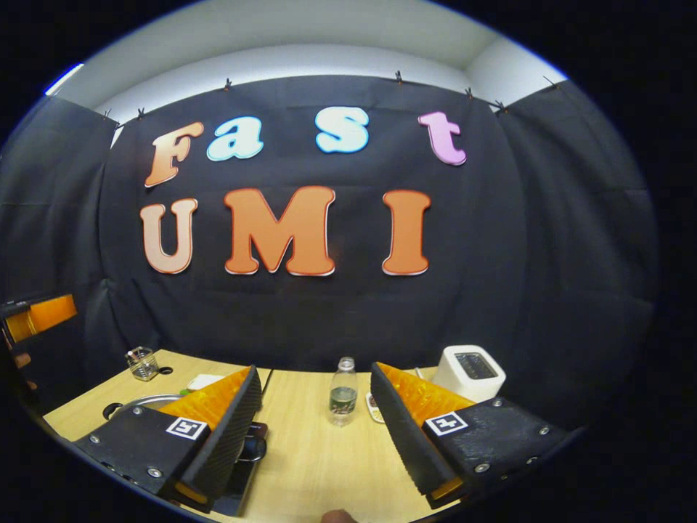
measured depth of the white toaster located at 468,373 - 418 millimeters
measured depth of pixel 208,226 - 664 millimeters
measured depth of pixel 163,174 - 632 millimeters
